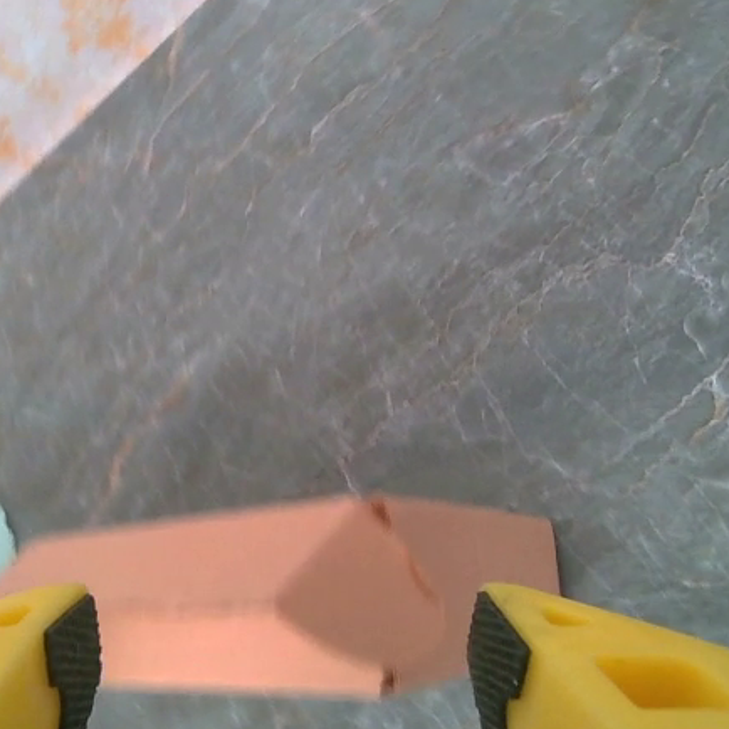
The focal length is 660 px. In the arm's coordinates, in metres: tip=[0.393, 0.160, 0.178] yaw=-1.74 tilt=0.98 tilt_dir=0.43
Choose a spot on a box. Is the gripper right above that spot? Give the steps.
Box: at (291, 598)
Where the gripper would land: (602, 588)
Gap right in the image ~ -0.021 m
Gap up in the image ~ 0.000 m
Image right, in the arm's axes = (cos(yaw), sin(yaw)) = (cos(-1.74), sin(-1.74)) = (-0.168, -0.986)
Image up, in the arm's axes = (-sin(yaw), cos(yaw)) = (0.986, -0.168)
Move = gap right * image right + gap up * image up = -0.021 * (-0.168, -0.986) + 0.000 * (0.986, -0.168) = (0.004, 0.021) m
New position = tip + move = (0.393, 0.160) + (0.004, 0.021) = (0.397, 0.181) m
Length of the move = sqrt(0.004**2 + 0.021**2) = 0.021 m
Lined up (within 0.02 m)? 0.021 >= 0.02, so no
